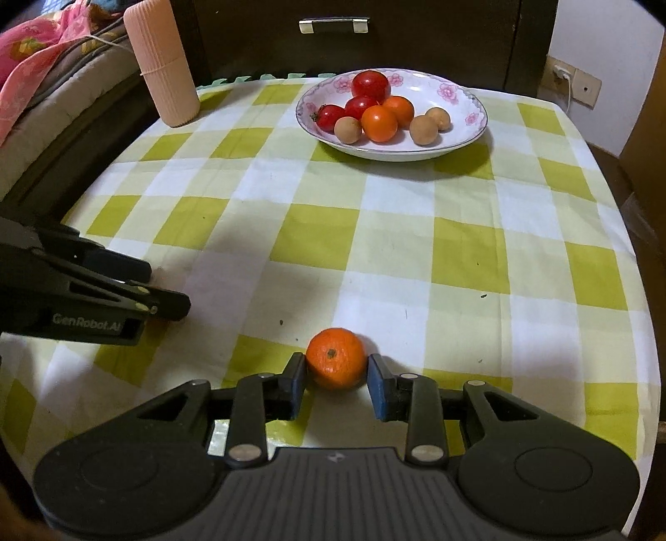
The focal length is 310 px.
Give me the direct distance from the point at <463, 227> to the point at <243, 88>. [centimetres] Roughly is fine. 37
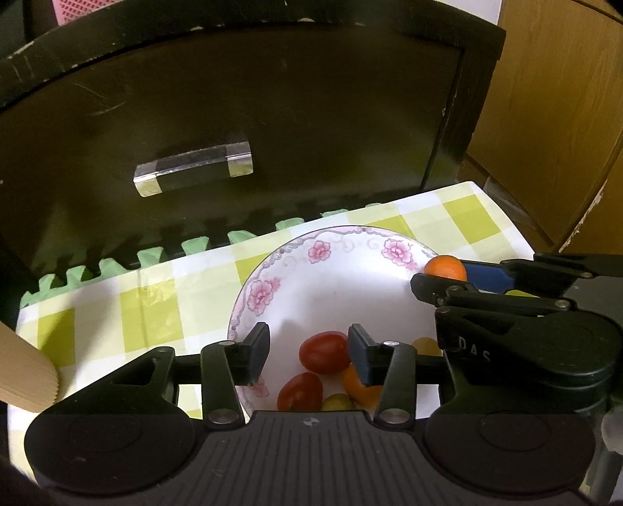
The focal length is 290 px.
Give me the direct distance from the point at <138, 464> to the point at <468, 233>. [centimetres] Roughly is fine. 32
